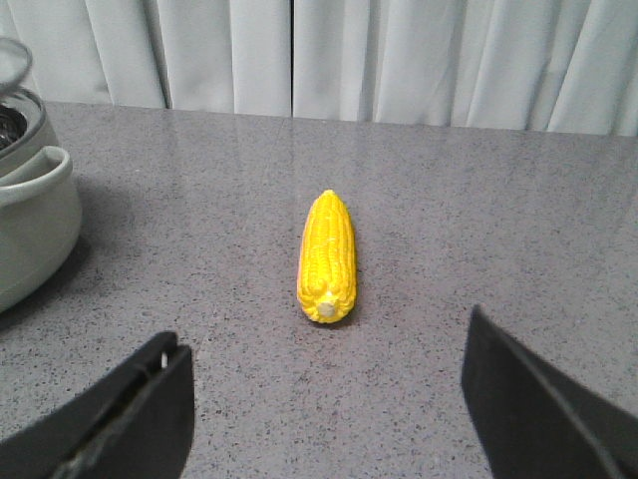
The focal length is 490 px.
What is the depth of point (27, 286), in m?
0.394
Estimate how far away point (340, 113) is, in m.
0.763
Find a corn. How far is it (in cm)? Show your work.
Pixel: (326, 276)
Edge pixels: (300, 256), (355, 256)
Span in pixels = 355 − 300 = 55 px
Real span ≈ 4.7 cm
Depth = focal length × real span ÷ span in pixels = 490 × 4.7 ÷ 55 = 41.9 cm
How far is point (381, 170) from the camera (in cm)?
63.3
